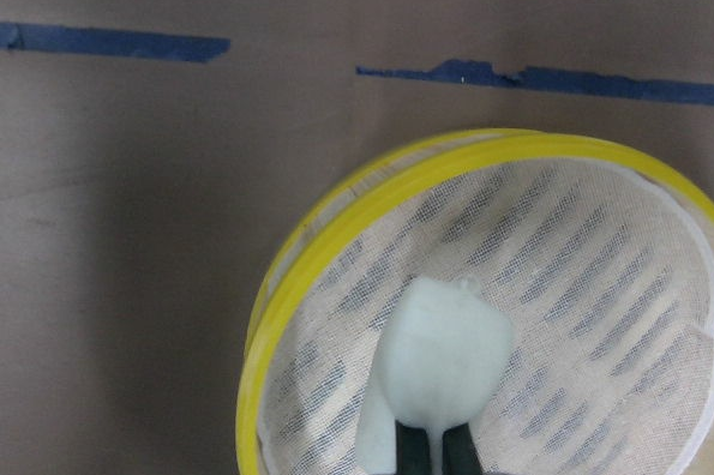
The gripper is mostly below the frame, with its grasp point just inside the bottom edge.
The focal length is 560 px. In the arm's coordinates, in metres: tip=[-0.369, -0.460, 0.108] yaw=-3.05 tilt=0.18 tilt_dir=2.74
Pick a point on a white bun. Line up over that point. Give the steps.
White bun: pixel (444, 349)
Spot straight below the gripper: (378, 332)
Error right in the image ≈ 0.003 m
Error up in the image ≈ 0.033 m, after correcting for the viewing angle (in raw pixels, the point is below the landing spot)
Image right, in the arm's axes = (cos(yaw), sin(yaw)) = (cos(-3.05), sin(-3.05)) = (-0.996, -0.091)
Image up, in the arm's axes = (-sin(yaw), cos(yaw)) = (0.091, -0.996)
Move = error right × image right + error up × image up = 0.003 × (-0.996, -0.091) + 0.033 × (0.091, -0.996) = (0.000, -0.033) m
Goal = tip + move = (-0.369, -0.460) + (0.000, -0.033) = (-0.369, -0.493) m
Distance to move = √(0.000² + (-0.033)²) = 0.033 m
Lined up to begin with (within 0.02 m)? 0.033 ≥ 0.02, so no
